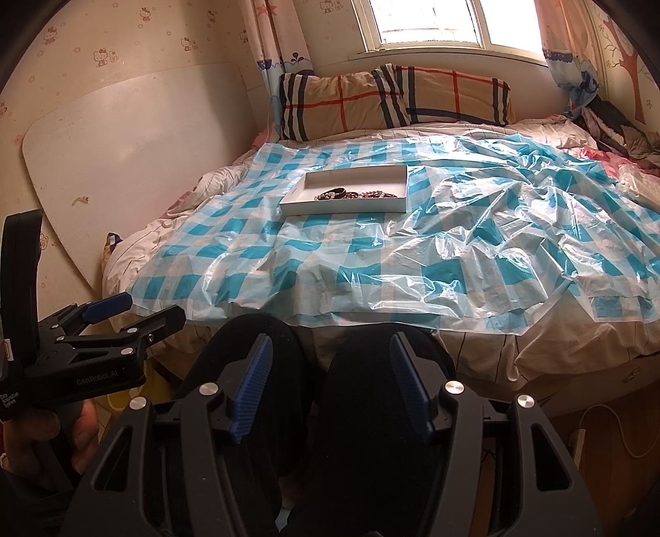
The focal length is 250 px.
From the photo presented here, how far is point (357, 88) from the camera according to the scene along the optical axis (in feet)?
3.196

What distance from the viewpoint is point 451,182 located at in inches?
19.44

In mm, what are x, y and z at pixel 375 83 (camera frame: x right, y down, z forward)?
(214, -932, 947)

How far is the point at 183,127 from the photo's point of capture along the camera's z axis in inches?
34.15

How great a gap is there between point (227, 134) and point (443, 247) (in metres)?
1.311

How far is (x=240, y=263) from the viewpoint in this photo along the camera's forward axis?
17.82 inches

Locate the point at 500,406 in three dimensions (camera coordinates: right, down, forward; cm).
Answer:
(6.4, 4.9, 7.1)

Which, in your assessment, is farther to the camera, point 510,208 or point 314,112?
point 314,112

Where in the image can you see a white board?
[123, 165]

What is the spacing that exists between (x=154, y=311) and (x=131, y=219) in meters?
0.550

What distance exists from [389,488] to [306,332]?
0.203 metres

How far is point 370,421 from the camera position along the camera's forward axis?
0.654ft

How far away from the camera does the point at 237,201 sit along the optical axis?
0.722 metres

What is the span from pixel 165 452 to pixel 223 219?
659 millimetres

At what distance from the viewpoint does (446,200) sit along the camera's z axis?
0.461 meters

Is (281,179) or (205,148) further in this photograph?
(205,148)

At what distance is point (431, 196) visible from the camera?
19.08 inches
